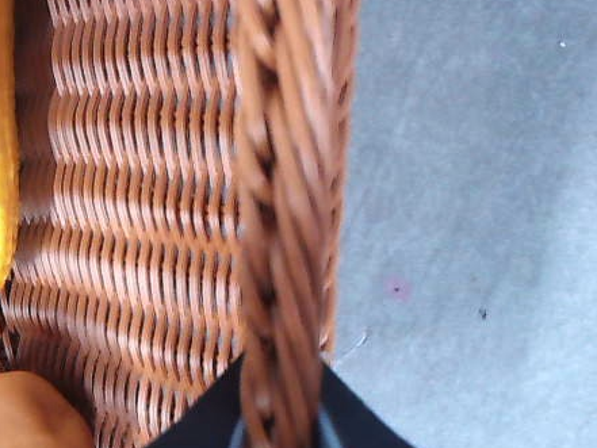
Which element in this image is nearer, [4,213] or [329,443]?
[329,443]

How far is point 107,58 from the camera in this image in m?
0.19

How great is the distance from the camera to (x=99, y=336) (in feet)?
0.66

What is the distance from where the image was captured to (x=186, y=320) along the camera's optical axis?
0.18 m

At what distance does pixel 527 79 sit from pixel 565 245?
0.232 ft

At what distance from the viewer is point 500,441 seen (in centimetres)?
27.4

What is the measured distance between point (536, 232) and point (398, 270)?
0.06m

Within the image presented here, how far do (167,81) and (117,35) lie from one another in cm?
2.5

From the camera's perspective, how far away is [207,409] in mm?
98

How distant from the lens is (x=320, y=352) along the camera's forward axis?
10.1cm

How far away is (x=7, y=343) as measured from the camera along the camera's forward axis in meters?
0.23

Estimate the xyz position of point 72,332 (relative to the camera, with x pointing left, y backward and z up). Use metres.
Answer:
(0.079, -0.211, -0.038)

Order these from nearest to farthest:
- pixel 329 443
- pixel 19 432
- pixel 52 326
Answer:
pixel 329 443 < pixel 19 432 < pixel 52 326

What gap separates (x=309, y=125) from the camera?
9.2 cm

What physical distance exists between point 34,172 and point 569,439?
246 millimetres

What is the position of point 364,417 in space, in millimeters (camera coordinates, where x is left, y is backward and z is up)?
(-11, -99, -32)

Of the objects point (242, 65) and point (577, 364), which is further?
point (577, 364)

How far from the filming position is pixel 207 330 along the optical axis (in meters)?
0.18

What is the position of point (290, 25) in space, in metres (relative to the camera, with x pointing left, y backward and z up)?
(0.001, -0.090, 0.029)

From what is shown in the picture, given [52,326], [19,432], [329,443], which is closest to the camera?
[329,443]

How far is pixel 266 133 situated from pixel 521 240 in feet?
0.65

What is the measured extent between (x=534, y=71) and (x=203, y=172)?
0.503 ft
